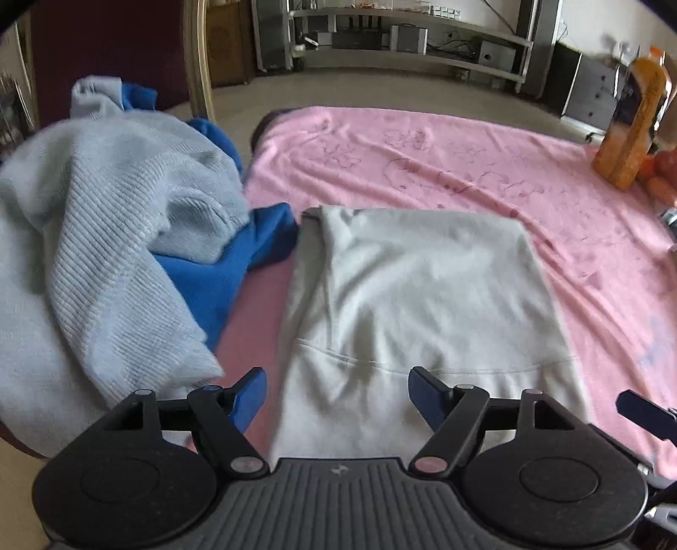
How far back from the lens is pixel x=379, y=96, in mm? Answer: 1474mm
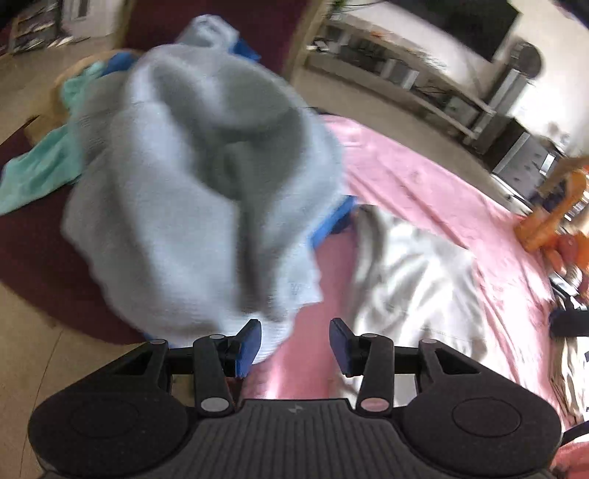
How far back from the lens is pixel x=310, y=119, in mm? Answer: 165mm
